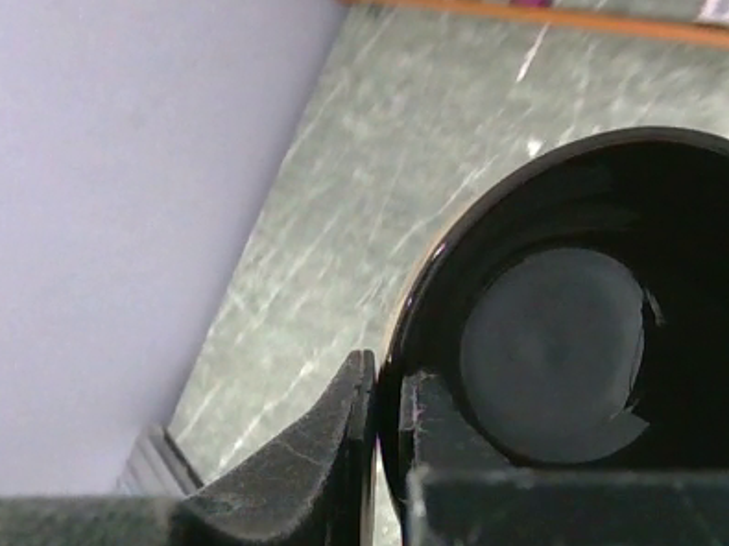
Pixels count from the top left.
Estimate depth: pixel (425, 65). Answer in cm. Answer in a sentence.
I'd estimate 66.4 centimetres.
Is the camera more than 42 centimetres away from pixel (205, 109)? True or false?
True
Which is the far one, pixel (237, 498) or pixel (392, 174)? Answer in a sentence.
It would be pixel (392, 174).
Find the distance between pixel (336, 58) and the camera. Answer in cm. Tell me briefly.
Depth: 77.6 centimetres.
